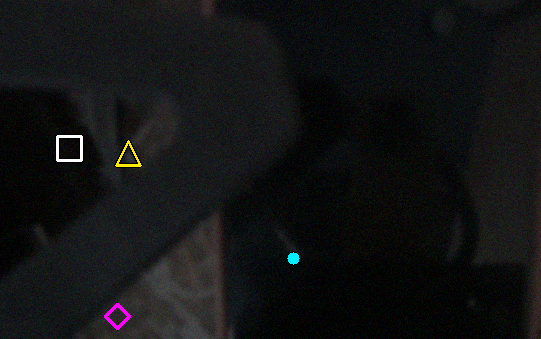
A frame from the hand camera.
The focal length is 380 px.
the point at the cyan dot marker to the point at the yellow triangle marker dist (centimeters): 12
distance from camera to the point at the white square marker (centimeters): 12
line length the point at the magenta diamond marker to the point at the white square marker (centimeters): 12
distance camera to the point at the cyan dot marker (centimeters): 8
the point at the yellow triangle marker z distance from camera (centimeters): 19
